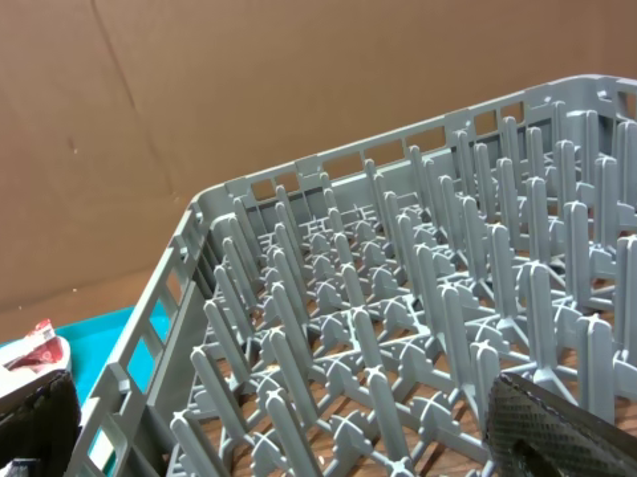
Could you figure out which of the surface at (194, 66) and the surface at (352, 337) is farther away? My answer is the surface at (194, 66).
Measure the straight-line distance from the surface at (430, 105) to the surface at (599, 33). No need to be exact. About 22 cm, straight-line.
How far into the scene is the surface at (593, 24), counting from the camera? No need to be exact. It's roughly 56 cm from the lens.
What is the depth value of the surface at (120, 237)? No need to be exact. The camera is 62 cm from the surface at (120, 237).
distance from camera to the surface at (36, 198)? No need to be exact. That's 58 cm.
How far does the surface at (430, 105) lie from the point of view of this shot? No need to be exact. The surface at (430, 105) sits about 58 cm away.
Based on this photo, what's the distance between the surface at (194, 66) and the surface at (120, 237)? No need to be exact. Estimated: 27 cm.
